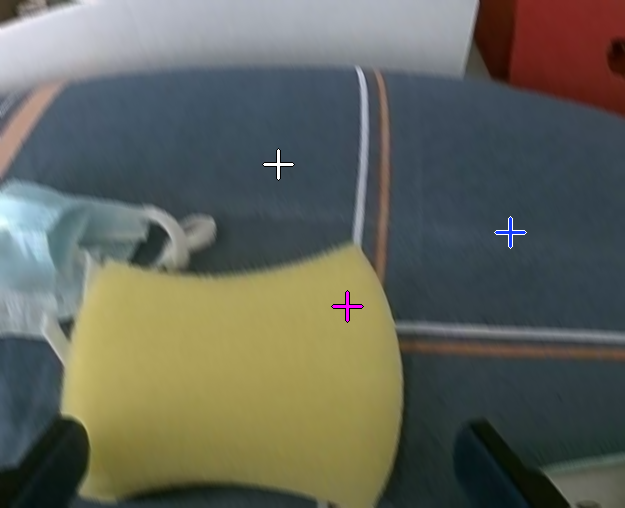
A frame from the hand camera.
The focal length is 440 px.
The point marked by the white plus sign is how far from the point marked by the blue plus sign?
about 10.1 cm
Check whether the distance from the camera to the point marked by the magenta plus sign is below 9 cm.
no
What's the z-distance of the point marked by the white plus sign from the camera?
about 18.8 cm
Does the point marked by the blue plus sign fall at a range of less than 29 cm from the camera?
yes
